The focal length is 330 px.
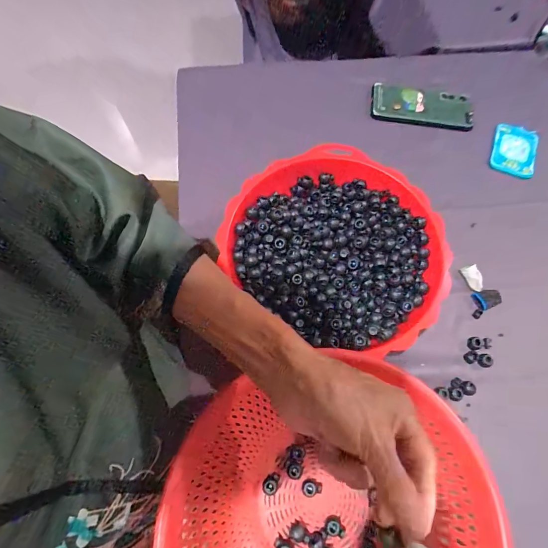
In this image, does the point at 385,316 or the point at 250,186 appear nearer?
the point at 385,316

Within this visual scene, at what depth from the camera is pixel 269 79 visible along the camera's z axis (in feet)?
2.098

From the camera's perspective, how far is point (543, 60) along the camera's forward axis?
0.549 metres

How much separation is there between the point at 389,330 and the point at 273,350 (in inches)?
6.51

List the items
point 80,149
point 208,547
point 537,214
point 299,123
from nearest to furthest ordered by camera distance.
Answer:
point 80,149, point 208,547, point 537,214, point 299,123

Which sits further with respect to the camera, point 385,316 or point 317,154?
point 317,154

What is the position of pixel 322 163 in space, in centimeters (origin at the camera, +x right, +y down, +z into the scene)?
(6.0, -13.3, 39.6)

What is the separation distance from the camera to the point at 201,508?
287 mm

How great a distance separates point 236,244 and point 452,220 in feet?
0.969

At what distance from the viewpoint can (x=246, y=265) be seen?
1.187 feet

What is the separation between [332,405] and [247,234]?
230 mm

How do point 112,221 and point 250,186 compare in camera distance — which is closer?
point 112,221

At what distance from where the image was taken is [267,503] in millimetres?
323

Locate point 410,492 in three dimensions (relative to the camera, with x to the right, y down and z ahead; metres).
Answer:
(0.078, 0.123, 0.179)

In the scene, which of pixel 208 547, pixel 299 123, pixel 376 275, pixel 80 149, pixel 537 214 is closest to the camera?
pixel 80 149

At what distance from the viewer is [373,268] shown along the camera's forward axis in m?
0.370

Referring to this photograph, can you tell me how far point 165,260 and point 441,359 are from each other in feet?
1.061

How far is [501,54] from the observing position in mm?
561

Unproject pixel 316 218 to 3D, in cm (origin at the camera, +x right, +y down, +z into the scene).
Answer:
(5.1, -6.6, 38.9)

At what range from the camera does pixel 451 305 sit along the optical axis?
396 mm

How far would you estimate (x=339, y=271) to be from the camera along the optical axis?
0.380 m

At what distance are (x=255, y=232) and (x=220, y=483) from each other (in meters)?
0.256

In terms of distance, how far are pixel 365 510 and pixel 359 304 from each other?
0.672 feet
